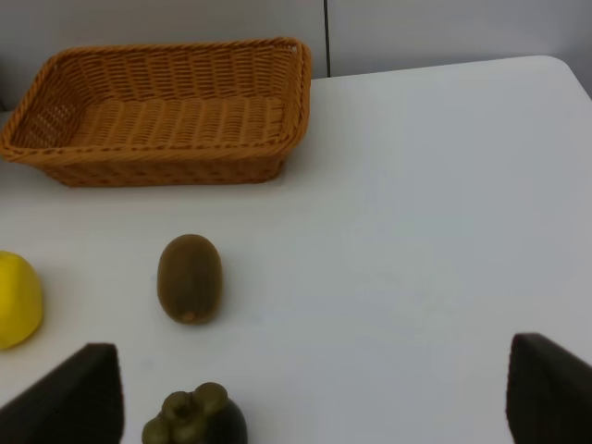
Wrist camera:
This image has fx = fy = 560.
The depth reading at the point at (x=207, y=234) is 504 mm.
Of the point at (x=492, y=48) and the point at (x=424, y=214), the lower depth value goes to the point at (x=424, y=214).
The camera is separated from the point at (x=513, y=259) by 460 mm.
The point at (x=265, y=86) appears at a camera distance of 633 mm.
